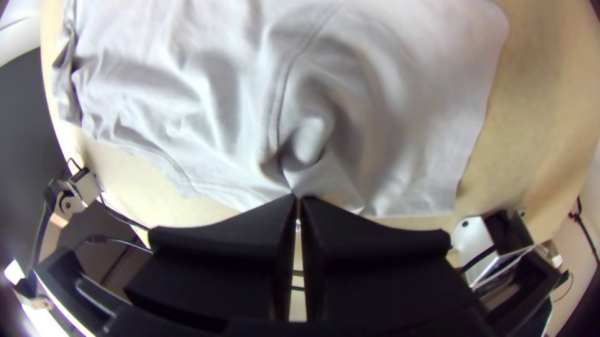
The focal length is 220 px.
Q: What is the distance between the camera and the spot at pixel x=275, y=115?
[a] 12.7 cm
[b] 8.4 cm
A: a
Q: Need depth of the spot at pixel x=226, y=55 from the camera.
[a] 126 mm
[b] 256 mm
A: a
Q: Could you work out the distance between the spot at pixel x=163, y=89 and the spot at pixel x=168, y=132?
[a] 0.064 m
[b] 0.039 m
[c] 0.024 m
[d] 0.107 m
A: b
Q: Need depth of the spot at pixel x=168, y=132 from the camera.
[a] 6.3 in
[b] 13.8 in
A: a
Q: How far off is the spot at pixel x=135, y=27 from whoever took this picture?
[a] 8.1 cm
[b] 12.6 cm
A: b
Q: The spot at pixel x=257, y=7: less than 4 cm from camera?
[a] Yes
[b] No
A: b
